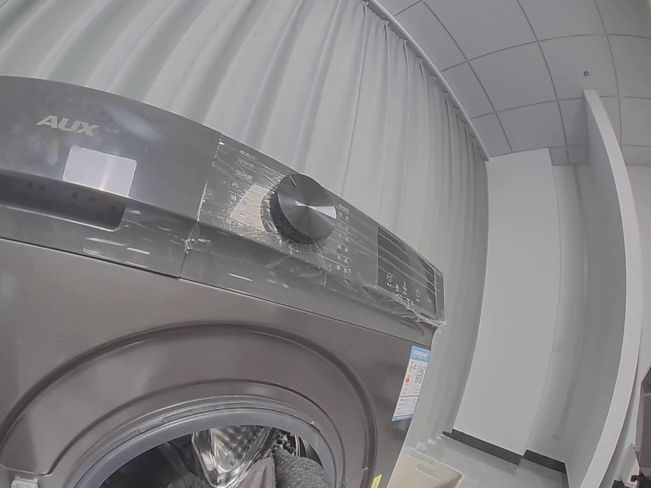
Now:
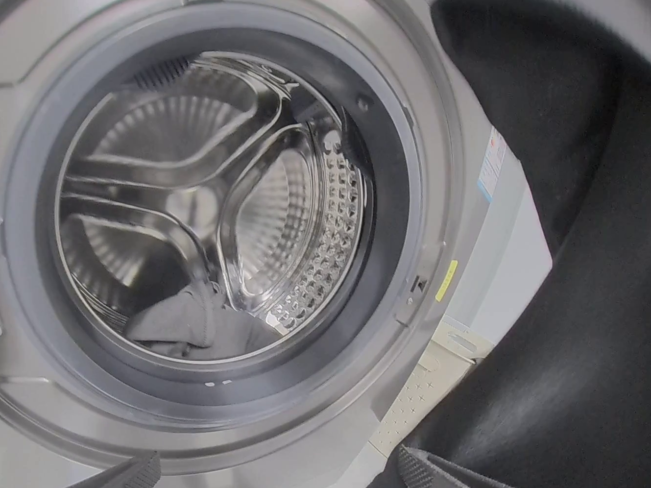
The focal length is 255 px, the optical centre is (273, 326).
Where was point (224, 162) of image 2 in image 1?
hidden
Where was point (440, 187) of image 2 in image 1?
[354, 443]
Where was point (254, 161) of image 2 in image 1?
hidden
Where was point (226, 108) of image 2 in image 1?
hidden
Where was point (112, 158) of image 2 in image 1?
hidden
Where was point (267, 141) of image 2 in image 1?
hidden
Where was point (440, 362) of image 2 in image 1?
out of view
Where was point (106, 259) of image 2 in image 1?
hidden
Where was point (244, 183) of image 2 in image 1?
hidden
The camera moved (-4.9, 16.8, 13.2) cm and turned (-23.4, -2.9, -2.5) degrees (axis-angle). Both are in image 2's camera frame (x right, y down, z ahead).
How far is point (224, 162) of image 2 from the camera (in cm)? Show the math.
Match in image 1: hidden, so can't triangulate
Depth by eye ~ 36.4 cm
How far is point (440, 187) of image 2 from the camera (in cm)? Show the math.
Match in image 1: (354, 443)
Lens distortion: too large to triangulate
Depth by eye ~ 21.2 cm
